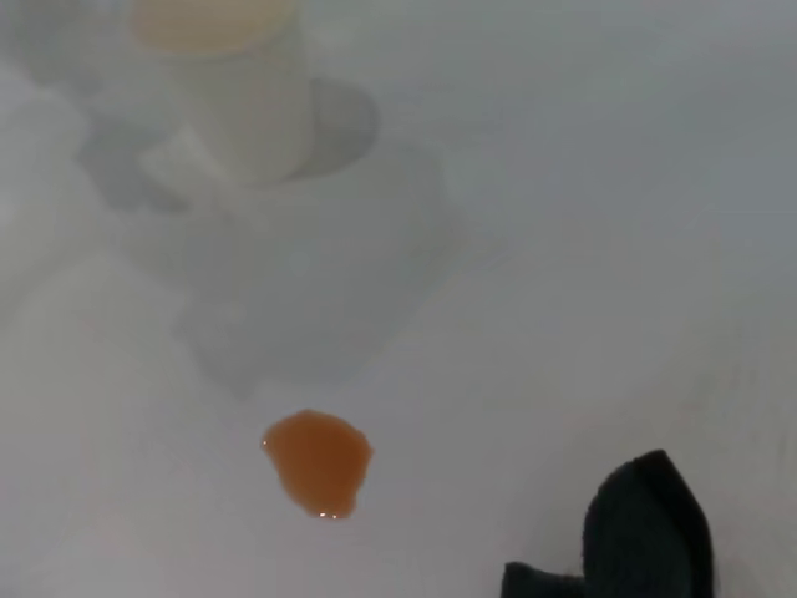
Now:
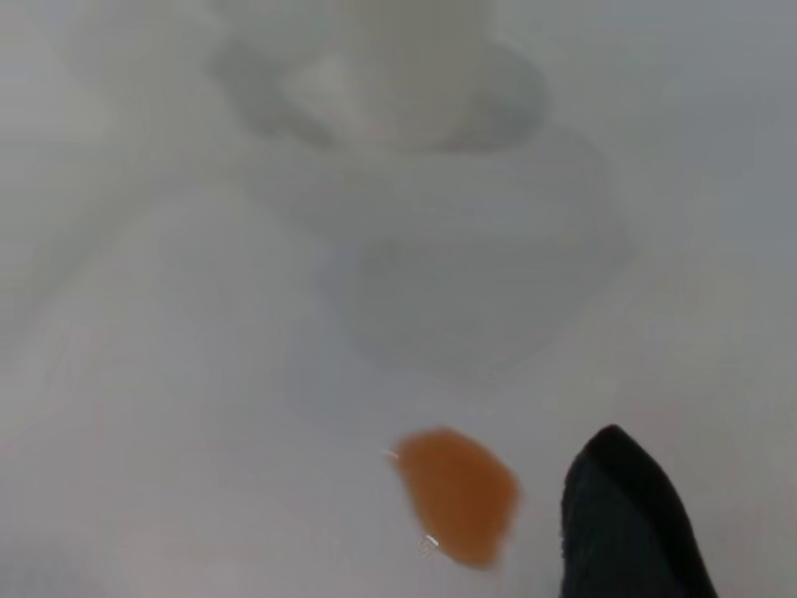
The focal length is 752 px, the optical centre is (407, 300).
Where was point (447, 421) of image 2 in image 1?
[307, 404]
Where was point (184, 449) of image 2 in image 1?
[84, 471]
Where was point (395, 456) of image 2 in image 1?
[265, 443]
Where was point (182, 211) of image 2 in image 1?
[63, 272]
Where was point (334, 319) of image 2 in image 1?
[203, 338]
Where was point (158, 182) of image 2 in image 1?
[40, 251]
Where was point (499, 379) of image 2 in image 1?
[349, 360]
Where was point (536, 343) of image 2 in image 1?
[378, 325]
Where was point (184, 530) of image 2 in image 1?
[90, 536]
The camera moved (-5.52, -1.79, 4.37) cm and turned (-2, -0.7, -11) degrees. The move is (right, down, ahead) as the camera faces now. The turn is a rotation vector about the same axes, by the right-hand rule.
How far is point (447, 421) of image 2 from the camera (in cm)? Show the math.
Same point in image 1: (307, 404)
Lens distortion: small
With the camera's turn undone = (307, 404) rotated by (2, 0.7, 11) degrees = (301, 357)
Disparity in x = 301 - 447 = -146 px
Pixels from centre = 301 - 407 = -106 px
Depth = (focal length × move right - pixels from centre × move ahead) / disparity = (752 × (-5.52) - (-106) × 4.37) / (-146) = (-4151.04 - (-463.22)) / (-146) = -3687.82 / (-146) = 25.3 cm
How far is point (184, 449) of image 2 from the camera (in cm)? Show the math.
Same point in image 1: (84, 471)
Lens distortion: small
With the camera's turn undone = (84, 471) rotated by (2, 0.7, 11) degrees = (73, 380)
Disparity in x = 73 - 184 = -111 px
Pixels from centre = 73 - 407 = -334 px
Depth = (focal length × move right - pixels from centre × move ahead) / disparity = (752 × (-5.52) - (-334) × 4.37) / (-111) = (-4151.04 - (-1459.58)) / (-111) = -2691.46 / (-111) = 24.2 cm
